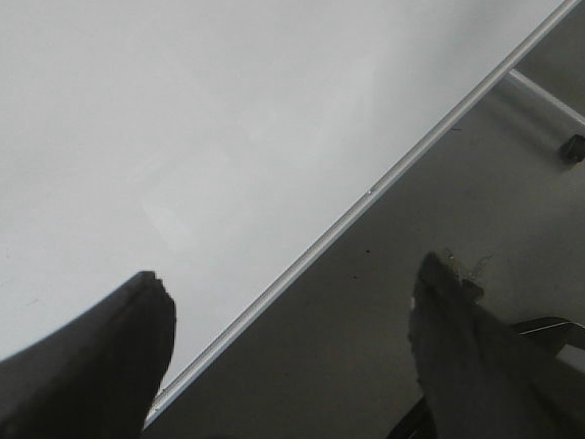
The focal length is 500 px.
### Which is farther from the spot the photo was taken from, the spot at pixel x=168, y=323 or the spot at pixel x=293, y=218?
The spot at pixel x=293, y=218

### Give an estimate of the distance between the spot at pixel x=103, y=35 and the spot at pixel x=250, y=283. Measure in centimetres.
Around 24.6 cm

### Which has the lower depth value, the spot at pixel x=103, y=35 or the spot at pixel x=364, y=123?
The spot at pixel x=103, y=35

